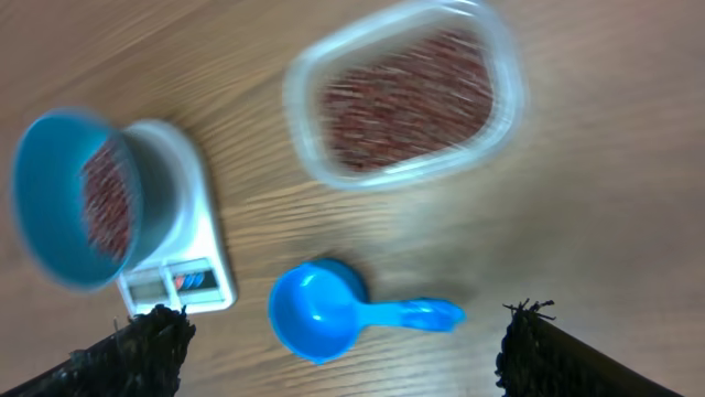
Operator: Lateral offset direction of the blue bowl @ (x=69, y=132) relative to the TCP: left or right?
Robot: left
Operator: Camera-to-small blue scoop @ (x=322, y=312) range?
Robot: 35.9 cm
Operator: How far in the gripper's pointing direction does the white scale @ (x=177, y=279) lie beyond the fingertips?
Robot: 25.5 cm
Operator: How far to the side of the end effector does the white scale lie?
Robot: left by 19.6 cm
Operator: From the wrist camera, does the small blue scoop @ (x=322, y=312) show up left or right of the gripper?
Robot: left
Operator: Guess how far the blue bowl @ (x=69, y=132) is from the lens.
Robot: 35.6 cm
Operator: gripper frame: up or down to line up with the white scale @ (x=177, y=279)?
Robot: down
